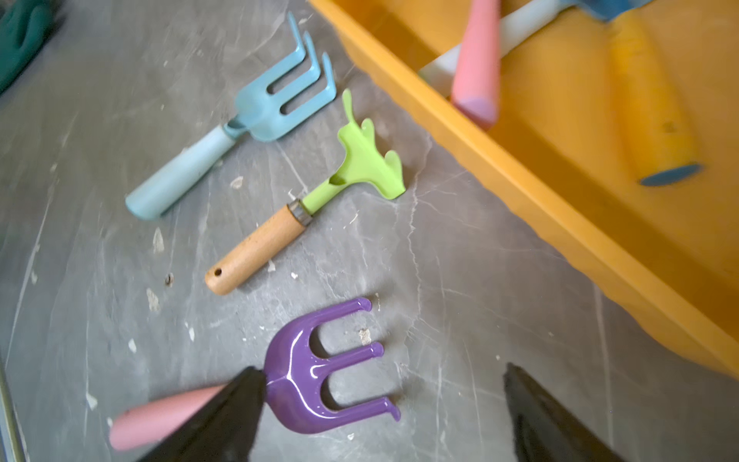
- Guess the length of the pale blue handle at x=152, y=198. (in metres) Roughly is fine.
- Looks like 0.10 m.
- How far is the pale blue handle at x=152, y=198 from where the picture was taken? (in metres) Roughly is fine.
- The camera is 0.23 m from the pale blue handle at x=152, y=198.
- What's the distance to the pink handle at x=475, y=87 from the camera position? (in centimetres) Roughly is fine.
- Maybe 14 cm.
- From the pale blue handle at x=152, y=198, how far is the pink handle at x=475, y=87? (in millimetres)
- My estimate is 270 mm.
